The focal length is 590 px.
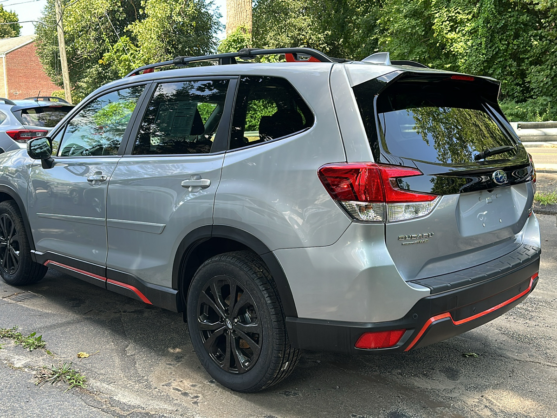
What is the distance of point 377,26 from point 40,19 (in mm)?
29386

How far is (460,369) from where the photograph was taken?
12.0 ft

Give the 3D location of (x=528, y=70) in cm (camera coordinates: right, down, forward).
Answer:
(855, -474, 2050)

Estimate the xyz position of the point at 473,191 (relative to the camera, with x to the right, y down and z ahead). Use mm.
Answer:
(995, -92, 3056)

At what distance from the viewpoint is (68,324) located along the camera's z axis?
4.38 meters

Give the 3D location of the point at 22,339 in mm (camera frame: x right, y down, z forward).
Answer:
(-1781, 906, 4029)

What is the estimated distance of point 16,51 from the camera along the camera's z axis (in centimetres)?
5015

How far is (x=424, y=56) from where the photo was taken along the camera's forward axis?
23.8 metres

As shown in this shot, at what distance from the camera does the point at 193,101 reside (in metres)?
3.66

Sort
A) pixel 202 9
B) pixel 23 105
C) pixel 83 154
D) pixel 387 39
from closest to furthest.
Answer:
1. pixel 83 154
2. pixel 23 105
3. pixel 387 39
4. pixel 202 9

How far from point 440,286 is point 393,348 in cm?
37

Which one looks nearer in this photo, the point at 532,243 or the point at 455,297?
the point at 455,297

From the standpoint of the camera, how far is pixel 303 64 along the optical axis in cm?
315

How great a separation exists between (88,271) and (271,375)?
71.1 inches

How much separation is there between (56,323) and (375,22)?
2682 cm

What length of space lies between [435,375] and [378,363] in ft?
1.14

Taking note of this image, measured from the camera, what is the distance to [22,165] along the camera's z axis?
16.1ft

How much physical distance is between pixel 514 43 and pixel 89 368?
2034cm

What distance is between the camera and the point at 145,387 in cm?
336

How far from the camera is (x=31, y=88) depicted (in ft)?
173

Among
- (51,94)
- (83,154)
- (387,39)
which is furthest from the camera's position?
(51,94)

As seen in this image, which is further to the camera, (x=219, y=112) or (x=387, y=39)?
(x=387, y=39)

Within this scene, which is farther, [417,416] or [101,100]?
[101,100]
